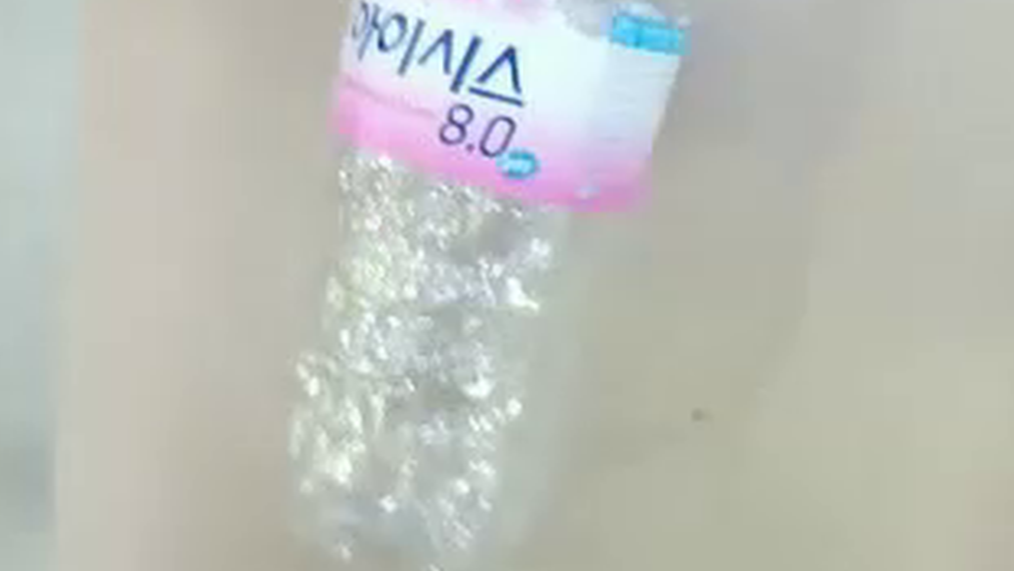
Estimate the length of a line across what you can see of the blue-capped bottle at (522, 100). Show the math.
Actual size ≈ 5.2 cm
Endpoints: (342, 49), (653, 138)
Size in the image = √((653 - 342)² + (138 - 49)²) = 323 px
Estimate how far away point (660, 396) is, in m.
0.245
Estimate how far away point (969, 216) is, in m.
0.227
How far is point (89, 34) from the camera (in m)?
0.228
